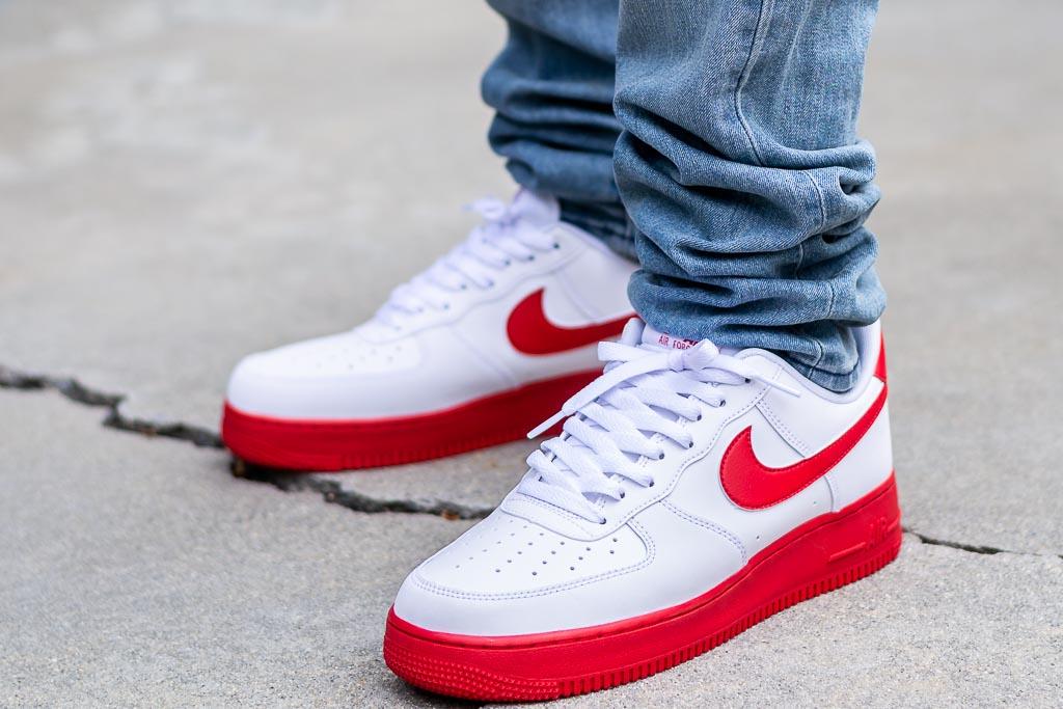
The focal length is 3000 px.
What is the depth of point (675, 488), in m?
1.454
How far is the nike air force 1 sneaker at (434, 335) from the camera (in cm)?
167.4
